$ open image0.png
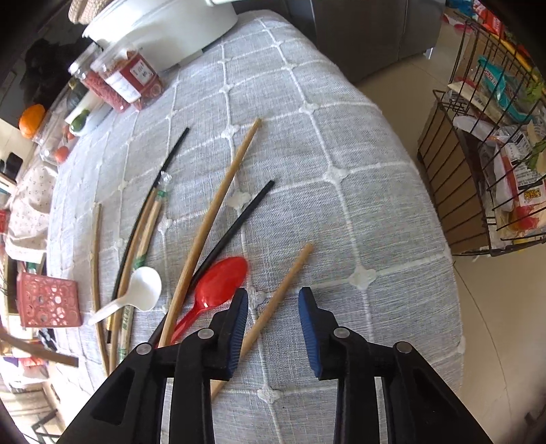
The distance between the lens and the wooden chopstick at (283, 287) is 13 centimetres.
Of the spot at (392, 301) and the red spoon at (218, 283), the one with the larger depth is the red spoon at (218, 283).
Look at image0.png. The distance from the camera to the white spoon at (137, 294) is 15 centimetres.
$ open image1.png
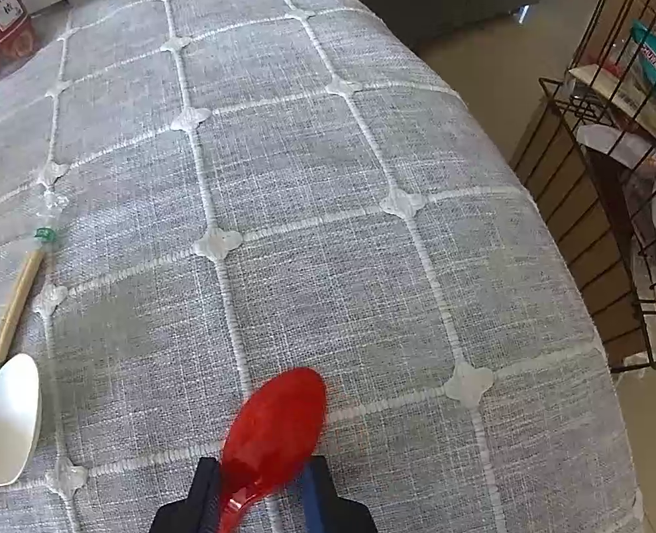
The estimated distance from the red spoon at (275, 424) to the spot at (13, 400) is 9 centimetres.
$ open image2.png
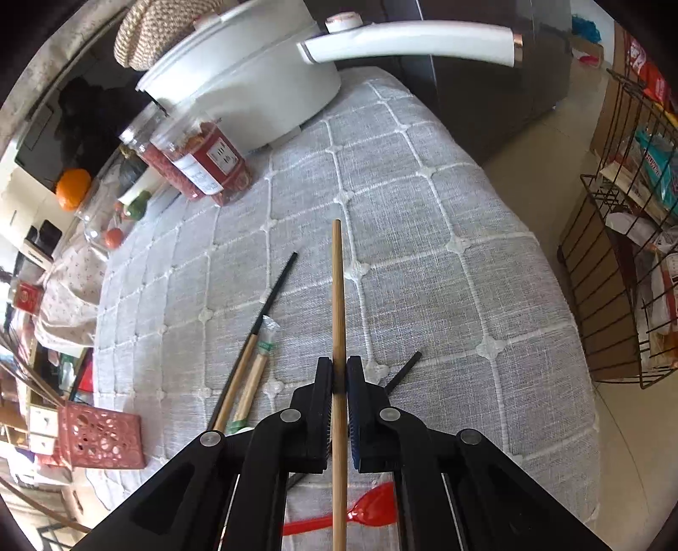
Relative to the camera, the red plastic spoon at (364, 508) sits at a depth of 11 centimetres.
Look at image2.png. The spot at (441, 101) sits 30 centimetres from the camera.
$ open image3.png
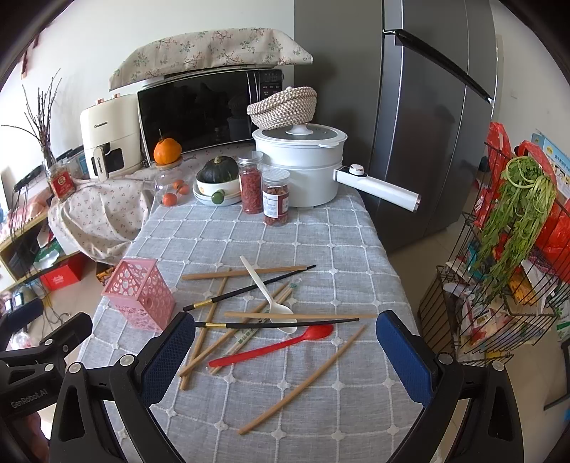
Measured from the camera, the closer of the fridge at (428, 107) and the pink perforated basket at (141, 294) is the pink perforated basket.
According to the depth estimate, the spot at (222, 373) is 26 centimetres from the camera.
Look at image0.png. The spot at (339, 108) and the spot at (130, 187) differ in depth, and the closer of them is the spot at (339, 108).
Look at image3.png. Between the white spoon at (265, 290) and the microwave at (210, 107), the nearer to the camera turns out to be the white spoon.
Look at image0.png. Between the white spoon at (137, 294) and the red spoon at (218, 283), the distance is 9 centimetres.
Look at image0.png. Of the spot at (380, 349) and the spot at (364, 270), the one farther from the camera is the spot at (364, 270).
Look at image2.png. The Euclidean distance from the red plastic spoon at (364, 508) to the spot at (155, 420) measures 22 centimetres.
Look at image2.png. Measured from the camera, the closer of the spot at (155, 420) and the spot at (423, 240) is the spot at (423, 240).
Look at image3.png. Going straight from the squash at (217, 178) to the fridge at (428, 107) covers 64 centimetres.
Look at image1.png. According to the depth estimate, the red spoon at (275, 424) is 11 centimetres from the camera.
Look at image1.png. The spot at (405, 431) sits 12 centimetres from the camera.
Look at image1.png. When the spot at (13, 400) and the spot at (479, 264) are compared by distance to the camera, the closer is the spot at (13, 400).
